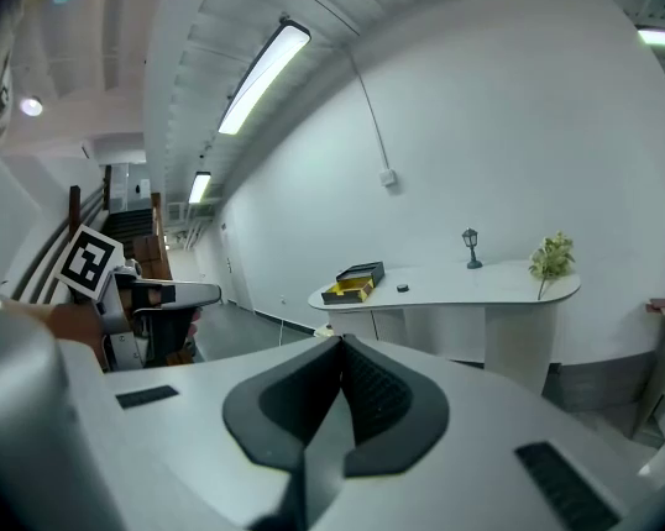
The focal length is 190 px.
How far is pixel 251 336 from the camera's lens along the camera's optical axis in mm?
2369

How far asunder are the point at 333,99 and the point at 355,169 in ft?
2.193

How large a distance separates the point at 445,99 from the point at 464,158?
37.1 cm

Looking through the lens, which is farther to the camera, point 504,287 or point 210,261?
point 210,261

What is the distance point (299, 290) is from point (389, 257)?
114.2cm

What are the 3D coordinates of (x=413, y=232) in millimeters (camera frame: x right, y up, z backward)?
(487, 192, -1048)

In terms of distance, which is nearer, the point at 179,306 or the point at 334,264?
the point at 179,306

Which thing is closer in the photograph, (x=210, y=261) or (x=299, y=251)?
(x=299, y=251)

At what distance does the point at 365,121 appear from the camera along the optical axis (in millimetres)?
1045

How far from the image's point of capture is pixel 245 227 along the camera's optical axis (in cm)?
266.0

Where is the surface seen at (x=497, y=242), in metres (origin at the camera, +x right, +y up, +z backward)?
(0.834, 0.096, -0.742)

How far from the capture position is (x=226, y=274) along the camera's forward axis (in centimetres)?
390.9

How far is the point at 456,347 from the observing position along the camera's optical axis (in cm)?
100.4

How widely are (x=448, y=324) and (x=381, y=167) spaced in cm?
108.0

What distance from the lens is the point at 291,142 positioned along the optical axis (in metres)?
1.594

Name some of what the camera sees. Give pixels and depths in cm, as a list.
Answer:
- box [355, 282]: 94.1 cm

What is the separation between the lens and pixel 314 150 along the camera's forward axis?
1412mm

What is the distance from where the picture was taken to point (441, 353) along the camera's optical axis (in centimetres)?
108.3
